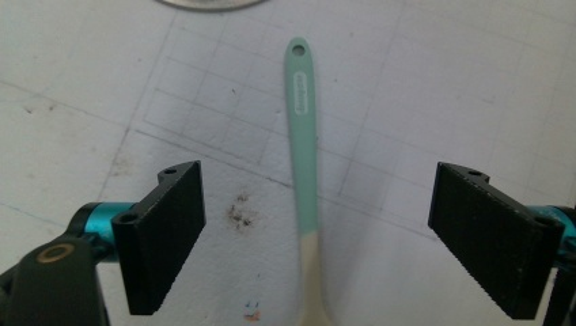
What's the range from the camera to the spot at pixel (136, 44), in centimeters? 17.1 cm
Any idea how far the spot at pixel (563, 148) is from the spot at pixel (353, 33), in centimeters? 13.1 cm
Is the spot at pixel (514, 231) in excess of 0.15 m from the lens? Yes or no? No
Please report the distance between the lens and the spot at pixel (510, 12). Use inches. 6.6 in
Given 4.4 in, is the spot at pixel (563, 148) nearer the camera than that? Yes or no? No
